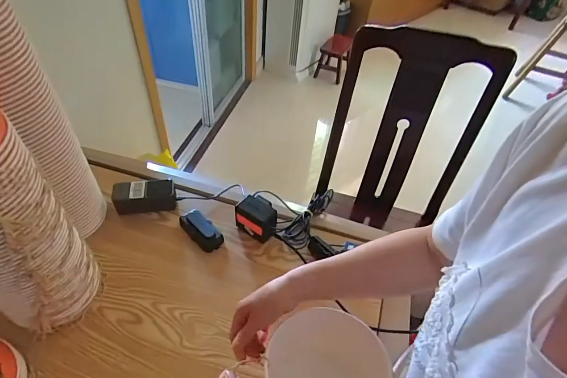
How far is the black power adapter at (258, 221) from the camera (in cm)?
73.8
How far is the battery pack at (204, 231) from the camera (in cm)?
75.3
